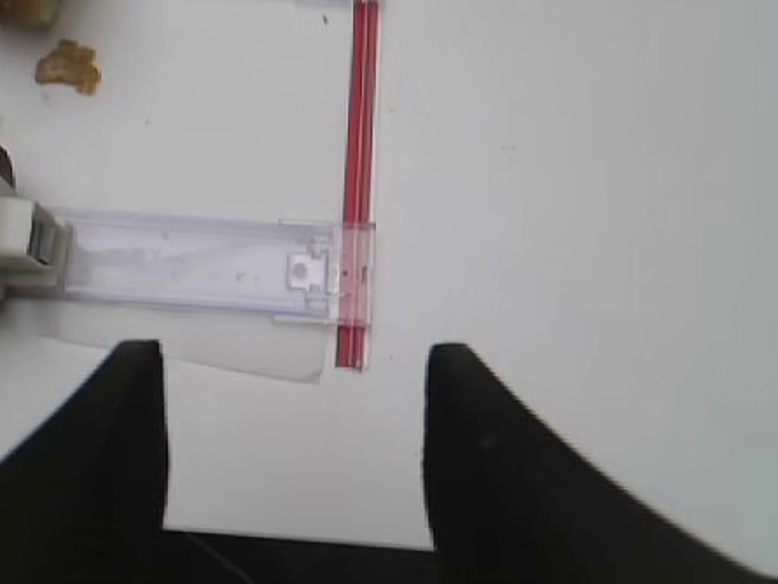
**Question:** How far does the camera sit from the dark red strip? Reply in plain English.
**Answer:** The z-distance from the camera to the dark red strip is 13.9 inches.

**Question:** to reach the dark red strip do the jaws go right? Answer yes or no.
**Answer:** yes

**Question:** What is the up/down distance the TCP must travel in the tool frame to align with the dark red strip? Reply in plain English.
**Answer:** Viewed through the wrist-mounted camera, the dark red strip is displaced vertically from the gripper's boresight by 0.3 inches up.

